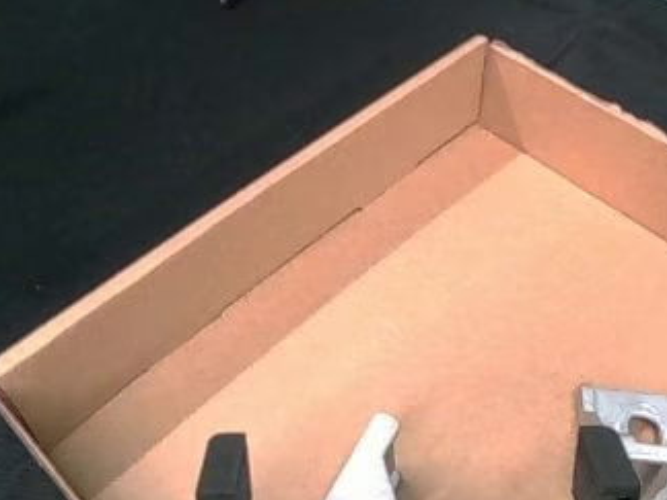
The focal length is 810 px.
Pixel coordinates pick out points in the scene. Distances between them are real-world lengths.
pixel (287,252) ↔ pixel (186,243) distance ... 5 cm
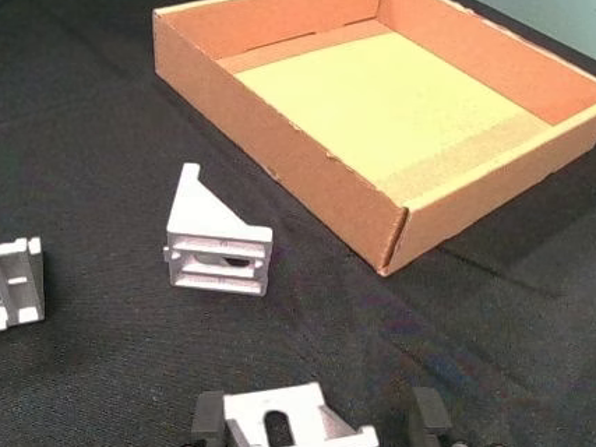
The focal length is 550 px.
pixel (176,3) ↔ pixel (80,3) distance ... 7 cm
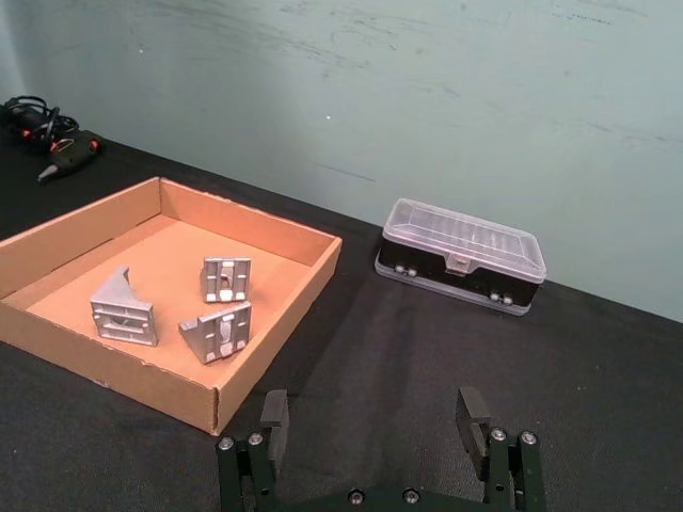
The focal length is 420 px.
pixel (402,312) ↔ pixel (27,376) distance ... 27 cm
